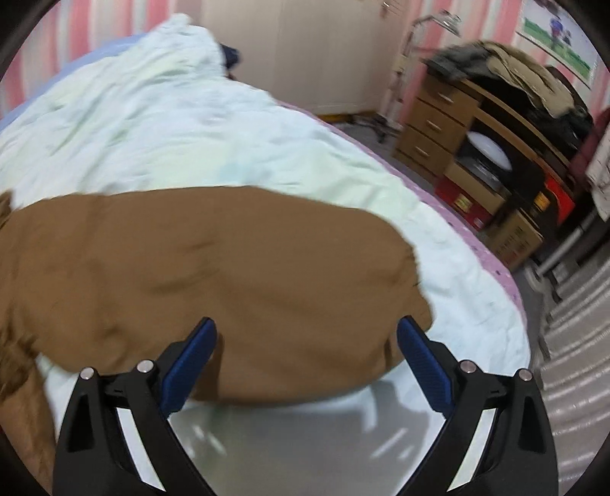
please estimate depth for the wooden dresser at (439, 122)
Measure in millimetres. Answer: 1164 mm
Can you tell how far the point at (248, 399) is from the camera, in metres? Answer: 0.105 m
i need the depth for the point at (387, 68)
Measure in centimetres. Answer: 152.3 cm
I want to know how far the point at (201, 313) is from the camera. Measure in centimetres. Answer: 12.6 cm
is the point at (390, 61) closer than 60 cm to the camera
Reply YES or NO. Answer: NO
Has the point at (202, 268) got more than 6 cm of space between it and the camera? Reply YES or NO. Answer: YES
